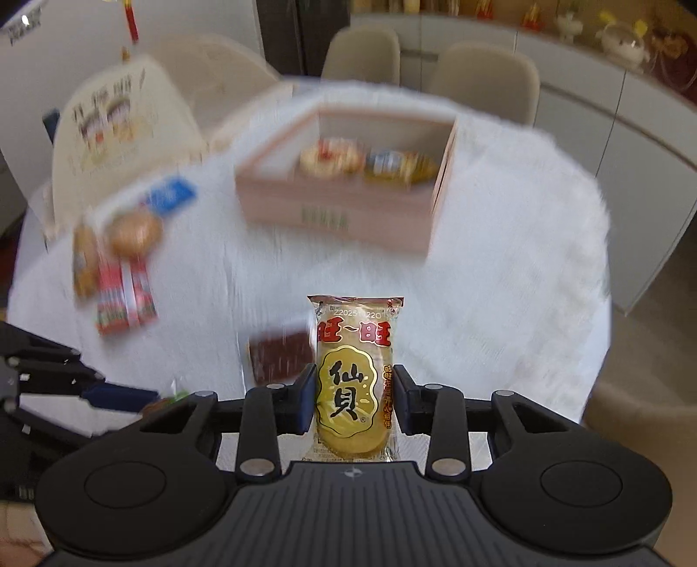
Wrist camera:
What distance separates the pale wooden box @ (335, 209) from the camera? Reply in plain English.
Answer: Close to 11.2 inches.
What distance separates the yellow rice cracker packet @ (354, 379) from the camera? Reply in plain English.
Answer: Close to 4.8 inches.
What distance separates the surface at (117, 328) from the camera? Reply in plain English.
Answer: Close to 9.5 inches.
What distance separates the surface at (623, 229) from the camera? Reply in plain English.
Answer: Close to 36.0 inches.
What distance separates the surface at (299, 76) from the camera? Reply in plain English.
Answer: Close to 64.7 inches.
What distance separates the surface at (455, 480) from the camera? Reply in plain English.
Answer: Close to 2.1 inches.
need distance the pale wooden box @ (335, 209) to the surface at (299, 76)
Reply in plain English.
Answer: Somewhere around 74.4 inches.
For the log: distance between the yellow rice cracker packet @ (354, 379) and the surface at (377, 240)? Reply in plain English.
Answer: 7.6 inches
